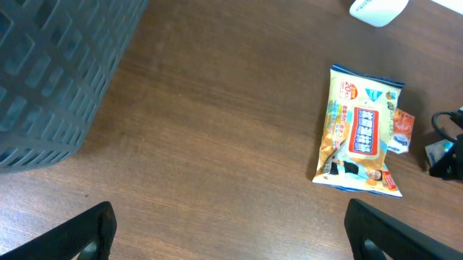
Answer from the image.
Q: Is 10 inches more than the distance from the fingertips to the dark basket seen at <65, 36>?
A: Yes
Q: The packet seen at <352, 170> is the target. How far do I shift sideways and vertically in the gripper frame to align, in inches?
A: Right by 7.8 inches / down by 6.1 inches
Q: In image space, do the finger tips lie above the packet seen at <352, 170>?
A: No
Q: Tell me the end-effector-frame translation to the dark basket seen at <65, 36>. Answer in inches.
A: Left by 5.2 inches / up by 2.3 inches / forward by 5.1 inches
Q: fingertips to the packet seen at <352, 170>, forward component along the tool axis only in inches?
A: 9.6 inches
